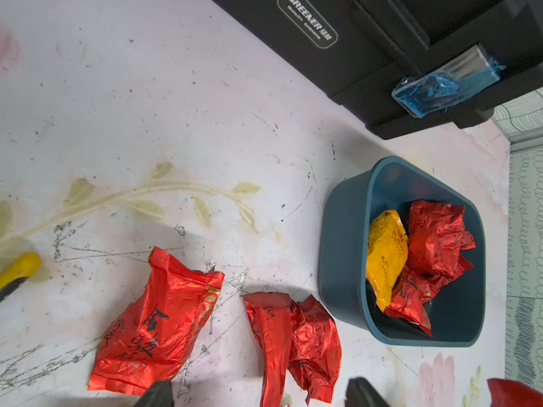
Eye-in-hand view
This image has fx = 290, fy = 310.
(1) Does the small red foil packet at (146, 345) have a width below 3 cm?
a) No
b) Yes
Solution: a) No
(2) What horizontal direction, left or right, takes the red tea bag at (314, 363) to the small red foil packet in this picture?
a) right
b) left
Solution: b) left
